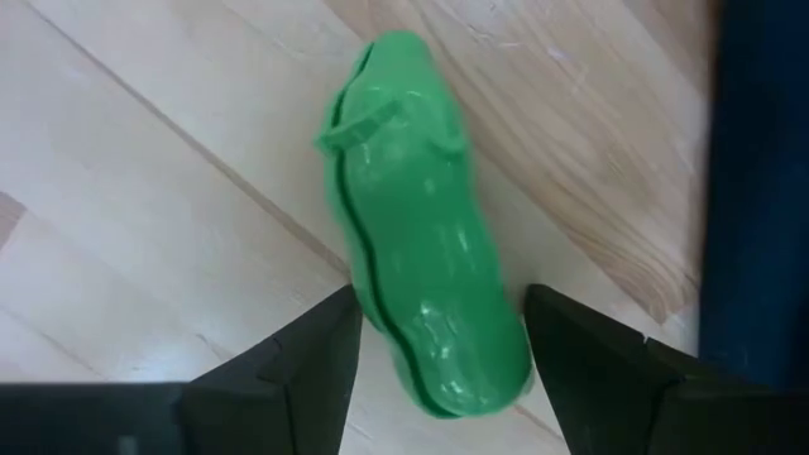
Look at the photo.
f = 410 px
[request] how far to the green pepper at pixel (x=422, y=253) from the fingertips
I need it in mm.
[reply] About 27 mm
